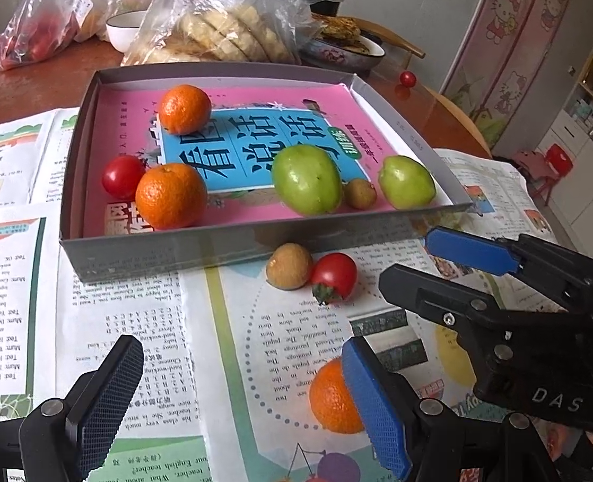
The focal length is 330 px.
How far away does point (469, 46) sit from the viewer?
1.35 metres

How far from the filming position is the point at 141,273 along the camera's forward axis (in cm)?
17.0

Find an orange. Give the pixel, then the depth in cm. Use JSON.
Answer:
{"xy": [330, 397], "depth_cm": 13.5}

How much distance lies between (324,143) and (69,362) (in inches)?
10.48

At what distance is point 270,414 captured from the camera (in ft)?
0.48

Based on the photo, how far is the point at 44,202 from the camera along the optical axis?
0.19 metres

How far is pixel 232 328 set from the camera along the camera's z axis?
17.1cm

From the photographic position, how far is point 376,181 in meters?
0.28

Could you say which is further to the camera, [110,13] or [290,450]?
[110,13]

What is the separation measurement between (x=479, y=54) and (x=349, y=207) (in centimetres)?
185.1

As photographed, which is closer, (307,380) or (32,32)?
(307,380)

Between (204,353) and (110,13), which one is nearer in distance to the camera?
(204,353)

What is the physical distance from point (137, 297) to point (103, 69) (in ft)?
0.79

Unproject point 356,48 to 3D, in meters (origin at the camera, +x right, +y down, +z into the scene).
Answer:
(0.111, -0.316, 0.471)

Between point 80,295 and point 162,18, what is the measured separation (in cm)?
29.7

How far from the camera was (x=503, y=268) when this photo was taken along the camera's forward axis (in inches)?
6.43

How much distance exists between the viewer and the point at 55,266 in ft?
0.52

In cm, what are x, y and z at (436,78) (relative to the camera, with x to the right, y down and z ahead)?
(77.8, -85.8, 148.3)
